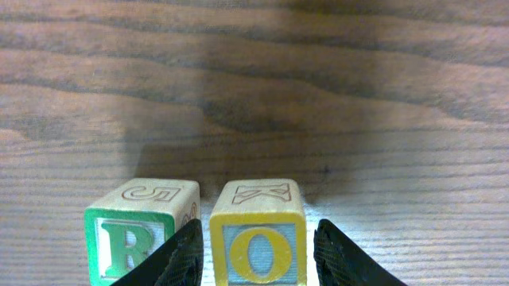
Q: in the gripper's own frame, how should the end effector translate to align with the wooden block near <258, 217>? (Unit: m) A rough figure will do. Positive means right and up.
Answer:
(0.00, 0.02)
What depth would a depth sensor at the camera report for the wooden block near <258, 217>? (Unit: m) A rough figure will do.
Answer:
0.08
